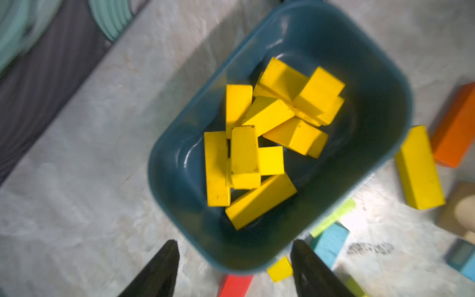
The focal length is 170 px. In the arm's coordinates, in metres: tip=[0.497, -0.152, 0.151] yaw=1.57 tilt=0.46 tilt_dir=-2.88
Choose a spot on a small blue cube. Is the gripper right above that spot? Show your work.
Small blue cube: at (327, 244)
Going straight down, the gripper lands at: (247, 187)
Error right in the image ≈ 0.101 m
Error up in the image ≈ -0.064 m
Image right, in the arm's axes = (cos(yaw), sin(yaw)) = (cos(1.57), sin(1.57)) = (0.001, 1.000)
Image up, in the arm's axes = (-sin(yaw), cos(yaw)) = (-1.000, 0.001)
Move = error right × image right + error up × image up = 0.101 × (0.001, 1.000) + (-0.064) × (-1.000, 0.001) = (0.064, 0.101) m
New position = tip + move = (0.497, -0.152) + (0.064, 0.101) = (0.561, -0.051) m
Distance to move = √(0.064² + 0.101²) = 0.120 m
Lined up (within 0.02 m)? 0.120 ≥ 0.02, so no
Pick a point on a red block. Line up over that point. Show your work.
Red block: at (235, 285)
Going straight down, the gripper lands at: (247, 187)
Error right in the image ≈ -0.014 m
Error up in the image ≈ -0.109 m
Image right, in the arm's axes = (cos(yaw), sin(yaw)) = (cos(1.57), sin(1.57)) = (0.001, 1.000)
Image up, in the arm's axes = (-sin(yaw), cos(yaw)) = (-1.000, 0.001)
Move = error right × image right + error up × image up = -0.014 × (0.001, 1.000) + (-0.109) × (-1.000, 0.001) = (0.109, -0.014) m
New position = tip + move = (0.497, -0.152) + (0.109, -0.014) = (0.606, -0.166) m
Distance to move = √(0.109² + (-0.014)²) = 0.110 m
Lined up already (within 0.02 m)? 0.110 ≥ 0.02, so no
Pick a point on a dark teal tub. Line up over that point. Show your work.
Dark teal tub: at (307, 34)
Going straight down, the gripper lands at: (247, 187)
Error right in the image ≈ 0.066 m
Error up in the image ≈ 0.164 m
Image right, in the arm's axes = (cos(yaw), sin(yaw)) = (cos(1.57), sin(1.57)) = (0.001, 1.000)
Image up, in the arm's axes = (-sin(yaw), cos(yaw)) = (-1.000, 0.001)
Move = error right × image right + error up × image up = 0.066 × (0.001, 1.000) + 0.164 × (-1.000, 0.001) = (-0.164, 0.066) m
New position = tip + move = (0.497, -0.152) + (-0.164, 0.066) = (0.333, -0.086) m
Distance to move = √((-0.164)² + 0.066²) = 0.177 m
Lined up already (within 0.02 m)? 0.177 ≥ 0.02, so no
